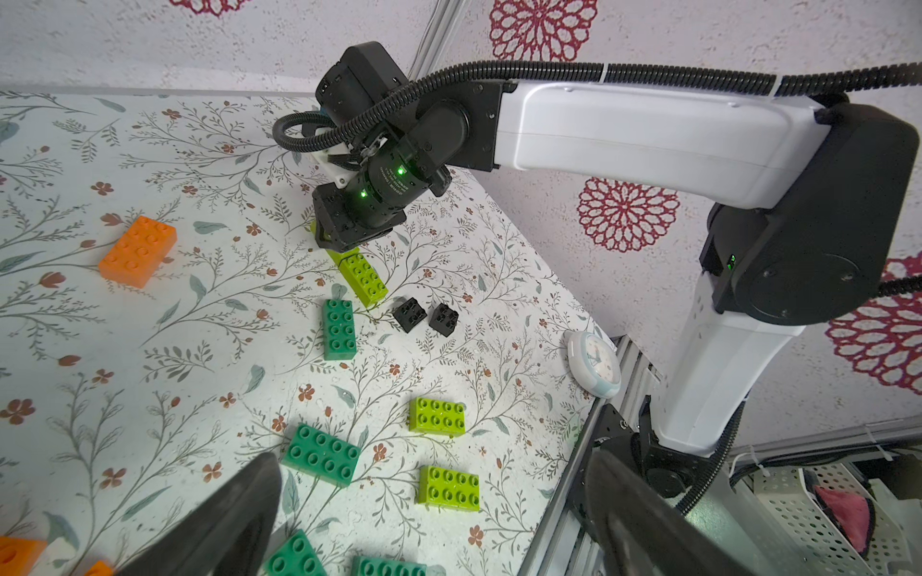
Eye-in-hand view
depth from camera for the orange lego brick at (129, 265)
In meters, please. 0.296 m
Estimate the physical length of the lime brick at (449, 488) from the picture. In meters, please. 0.067 m
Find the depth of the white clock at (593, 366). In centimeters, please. 53.2 cm
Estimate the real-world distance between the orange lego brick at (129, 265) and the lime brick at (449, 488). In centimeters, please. 36.8 cm
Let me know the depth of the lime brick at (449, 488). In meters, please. 0.336 m
